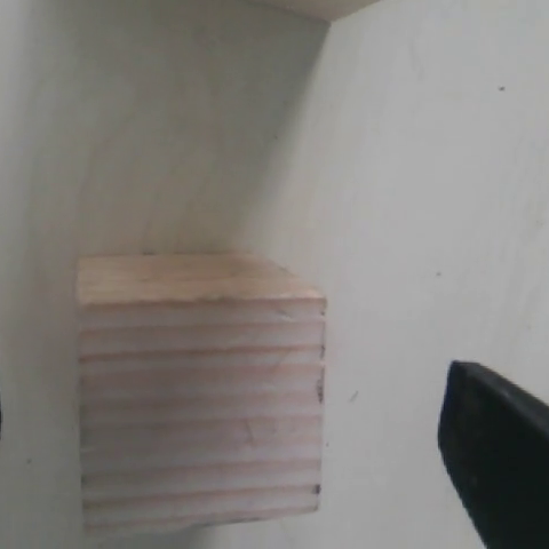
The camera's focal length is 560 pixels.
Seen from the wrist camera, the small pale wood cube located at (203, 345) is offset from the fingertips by 0.2 inches left.
